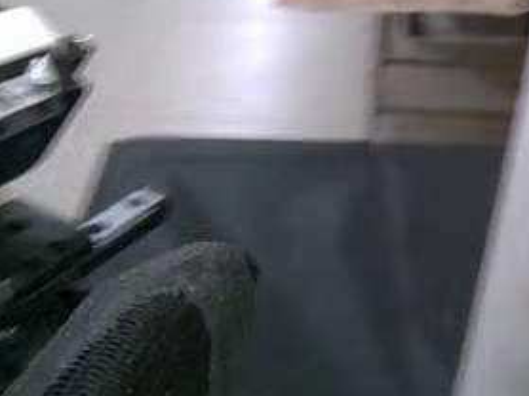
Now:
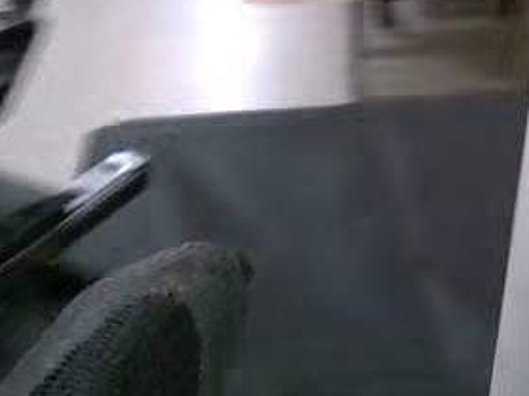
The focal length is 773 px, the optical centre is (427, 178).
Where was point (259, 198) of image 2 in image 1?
[261, 225]
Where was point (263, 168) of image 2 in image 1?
[268, 193]
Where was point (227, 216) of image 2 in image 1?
[228, 239]
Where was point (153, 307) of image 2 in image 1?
on the gripper
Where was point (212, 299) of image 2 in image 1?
on the gripper
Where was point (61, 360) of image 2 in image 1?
on the gripper
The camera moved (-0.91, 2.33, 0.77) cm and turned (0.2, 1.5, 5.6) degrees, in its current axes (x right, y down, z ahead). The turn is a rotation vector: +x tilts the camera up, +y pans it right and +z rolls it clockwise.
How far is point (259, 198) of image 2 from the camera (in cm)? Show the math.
Same point in image 1: (261, 225)
Lens distortion: small
Without the rotation = (261, 225) rotated by (-0.2, -1.5, -5.6) degrees = (245, 245)
Shift in y = 245 − 198 = 47 px
Pixels from centre = 245 − 178 = 67 px
Depth = (focal length × move down − pixels from centre × move ahead) / shift = (773 × 2.33 − 67 × 0.77) / 47 = (1801.09 − 51.59) / 47 = 1749.5 / 47 = 37.2 cm
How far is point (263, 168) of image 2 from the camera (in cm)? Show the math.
Same point in image 1: (268, 193)
Lens distortion: small
Without the rotation = (268, 193) rotated by (-0.2, -1.5, -5.6) degrees = (249, 212)
Shift in y = 212 − 168 = 44 px
Pixels from centre = 212 − 178 = 34 px
Depth = (focal length × move down − pixels from centre × move ahead) / shift = (773 × 2.33 − 34 × 0.77) / 44 = (1801.09 − 26.18) / 44 = 1774.91 / 44 = 40.3 cm
